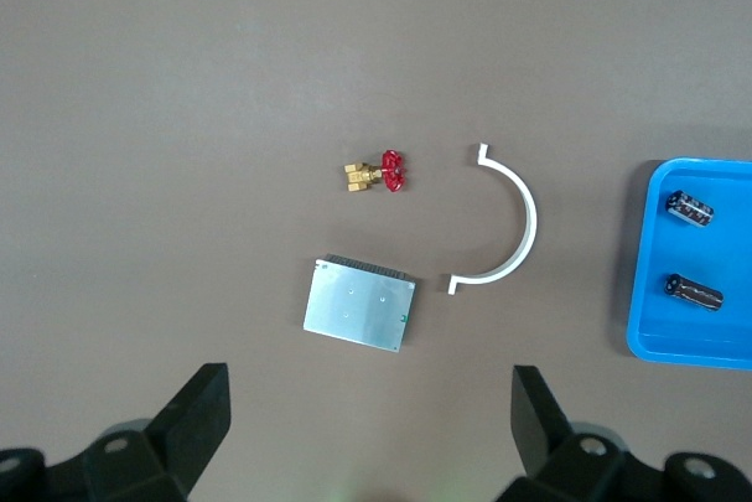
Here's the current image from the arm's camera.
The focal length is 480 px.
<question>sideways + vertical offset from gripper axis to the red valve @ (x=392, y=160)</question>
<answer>1 millimetre left, 85 millimetres up</answer>
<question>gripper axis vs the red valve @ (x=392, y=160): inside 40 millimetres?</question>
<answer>nope</answer>
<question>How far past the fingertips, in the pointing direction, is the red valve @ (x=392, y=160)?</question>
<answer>433 millimetres</answer>
